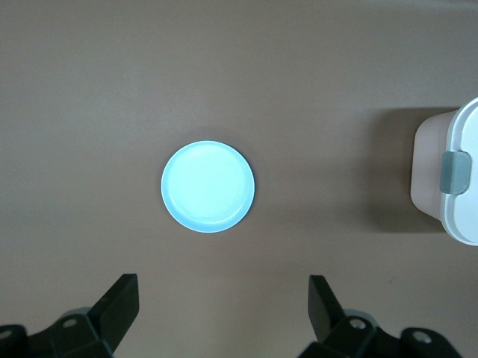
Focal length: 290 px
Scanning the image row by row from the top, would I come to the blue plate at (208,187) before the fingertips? Yes.
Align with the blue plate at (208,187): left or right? Left.
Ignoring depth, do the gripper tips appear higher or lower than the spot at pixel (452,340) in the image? Higher.
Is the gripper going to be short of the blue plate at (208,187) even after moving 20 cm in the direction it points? Yes.
